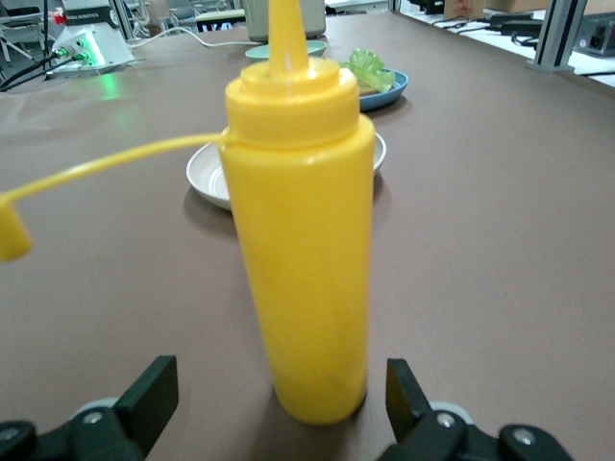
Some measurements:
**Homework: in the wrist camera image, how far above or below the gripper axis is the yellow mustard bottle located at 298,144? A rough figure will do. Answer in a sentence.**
Measured in the wrist cam image, the yellow mustard bottle located at 298,144's vertical distance from the end effector's aim line is 9 cm up.

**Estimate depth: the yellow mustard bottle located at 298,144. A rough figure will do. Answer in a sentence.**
The yellow mustard bottle located at 298,144 is at a depth of 9 cm.

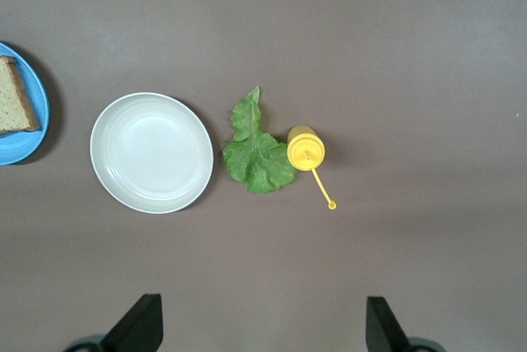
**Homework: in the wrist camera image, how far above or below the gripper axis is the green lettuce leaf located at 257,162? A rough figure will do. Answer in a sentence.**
Measured in the wrist cam image, the green lettuce leaf located at 257,162's vertical distance from the end effector's aim line is 4 cm up.

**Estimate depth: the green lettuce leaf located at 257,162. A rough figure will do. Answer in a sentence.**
The green lettuce leaf located at 257,162 is at a depth of 57 cm.

